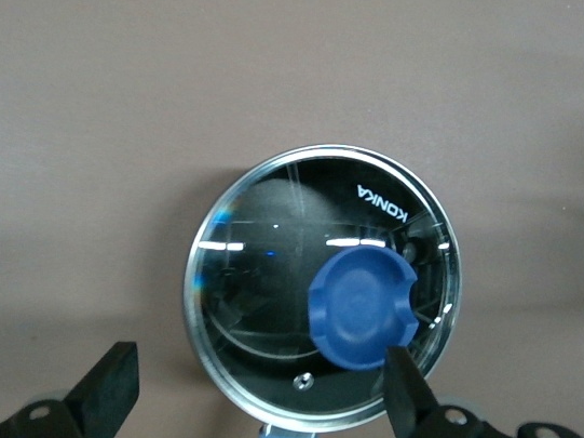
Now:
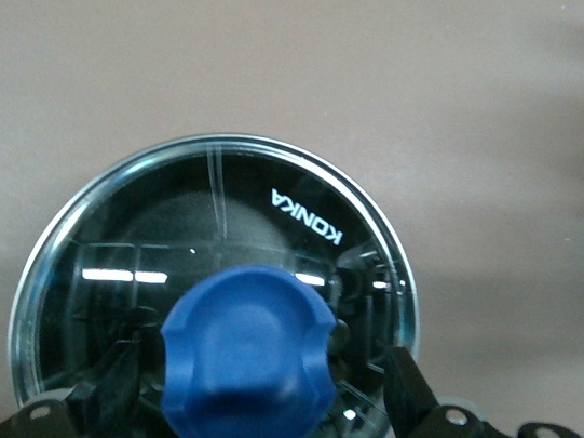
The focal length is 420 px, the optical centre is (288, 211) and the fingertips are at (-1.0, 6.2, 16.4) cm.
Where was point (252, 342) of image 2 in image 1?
[361, 294]
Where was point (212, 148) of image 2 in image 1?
[312, 156]
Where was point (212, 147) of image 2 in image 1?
[312, 155]
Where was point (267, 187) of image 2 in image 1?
[354, 183]
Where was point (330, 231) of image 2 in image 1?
[399, 213]
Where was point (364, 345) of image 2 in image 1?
[426, 291]
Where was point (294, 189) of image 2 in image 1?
[373, 184]
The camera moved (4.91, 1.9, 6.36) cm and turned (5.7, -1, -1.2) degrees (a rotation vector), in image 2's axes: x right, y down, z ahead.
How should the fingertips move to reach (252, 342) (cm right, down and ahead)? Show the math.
Same point in image 1: (361, 294)
Lens distortion: small
With the camera's turn undone = (361, 294) rotated by (-5.7, 1, 1.2) degrees = (368, 340)
Shift in x = 368 - 252 = 116 px
Pixels from centre = 368 - 288 = 80 px
Depth = (focal length * move right - pixels from centre * move ahead) / shift = (420 * 4.91 - 80 * 6.36) / 116 = (2062.2 - 508.8) / 116 = 1553.4 / 116 = 13.4 cm
Right of the camera = (x - centre x) * depth / focal length = (252 - 288) * 13.4 / 420 = -1.1 cm
Down from the camera = (y - centre y) * depth / focal length = (342 - 211) * 13.4 / 420 = 4.2 cm
From the fingertips = (right, down, depth) - fingertips = (-1.1, 4.2, 13.4) - (-1.0, 6.2, 16.4) = (-0.1, -2.0, -3.0) cm
Would closing now pinch that exact spot? no
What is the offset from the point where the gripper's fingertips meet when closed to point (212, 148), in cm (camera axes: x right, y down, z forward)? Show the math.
Same point in image 1: (312, 156)
Lens distortion: small
With the camera's turn undone = (312, 156) rotated by (-5.7, 1, 1.2) degrees = (320, 199)
Shift in x = 320 - 212 = 108 px
Pixels from centre = 320 - 288 = 32 px
Depth = (focal length * move right - pixels from centre * move ahead) / shift = (420 * 4.91 - 32 * 6.36) / 108 = (2062.2 - 203.52) / 108 = 1858.68 / 108 = 17.2 cm
Right of the camera = (x - centre x) * depth / focal length = (212 - 288) * 17.2 / 420 = -3.1 cm
Down from the camera = (y - centre y) * depth / focal length = (148 - 211) * 17.2 / 420 = -2.6 cm
From the fingertips = (right, down, depth) - fingertips = (-3.1, -2.6, 17.2) - (-1.0, 6.2, 16.4) = (-2.1, -8.8, 0.8) cm
Would closing now pinch that exact spot? no
